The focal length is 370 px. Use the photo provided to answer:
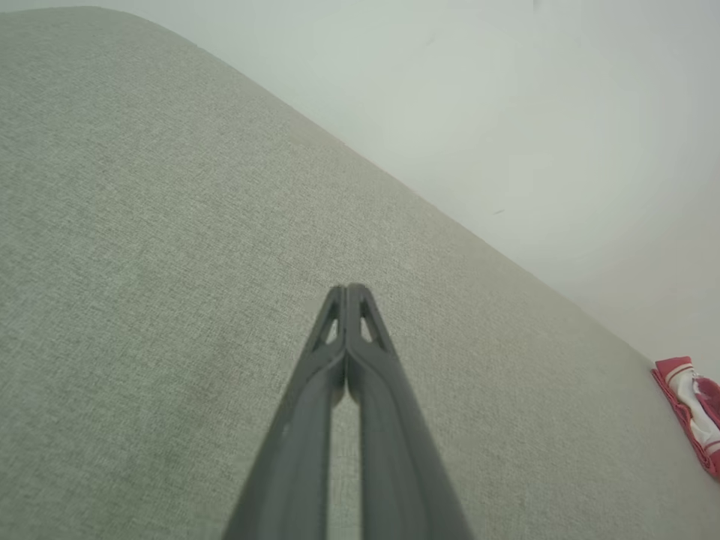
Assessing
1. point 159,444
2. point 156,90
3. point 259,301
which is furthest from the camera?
point 156,90

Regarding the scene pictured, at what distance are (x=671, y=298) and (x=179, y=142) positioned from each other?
912 mm

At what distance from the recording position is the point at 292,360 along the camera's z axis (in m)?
0.207

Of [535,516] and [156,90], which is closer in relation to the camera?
[535,516]

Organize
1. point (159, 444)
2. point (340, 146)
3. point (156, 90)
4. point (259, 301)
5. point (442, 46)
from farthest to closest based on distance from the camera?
point (442, 46), point (340, 146), point (156, 90), point (259, 301), point (159, 444)

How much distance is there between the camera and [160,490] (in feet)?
0.472

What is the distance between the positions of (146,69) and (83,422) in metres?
0.316

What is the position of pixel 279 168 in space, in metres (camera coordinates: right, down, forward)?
(-0.071, -0.089, 0.320)

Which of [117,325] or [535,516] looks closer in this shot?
[117,325]

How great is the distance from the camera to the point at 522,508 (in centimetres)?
23.5

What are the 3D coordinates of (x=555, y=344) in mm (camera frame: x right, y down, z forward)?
(218, 84, 411)

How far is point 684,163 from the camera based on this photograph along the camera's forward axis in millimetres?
602

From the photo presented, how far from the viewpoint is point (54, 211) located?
184 millimetres

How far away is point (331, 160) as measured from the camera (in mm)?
394

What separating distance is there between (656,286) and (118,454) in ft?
2.980

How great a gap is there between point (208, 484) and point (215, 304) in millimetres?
91

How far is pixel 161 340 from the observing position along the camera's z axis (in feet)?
0.578

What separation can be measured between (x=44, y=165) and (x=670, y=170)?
31.99 inches

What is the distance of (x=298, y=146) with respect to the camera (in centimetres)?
37.1

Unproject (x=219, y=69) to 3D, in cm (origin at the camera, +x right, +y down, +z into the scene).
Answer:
(-16.1, -23.0, 41.4)

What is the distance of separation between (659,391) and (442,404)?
468mm

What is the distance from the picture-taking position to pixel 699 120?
56.4 centimetres

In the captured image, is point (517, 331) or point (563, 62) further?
point (563, 62)
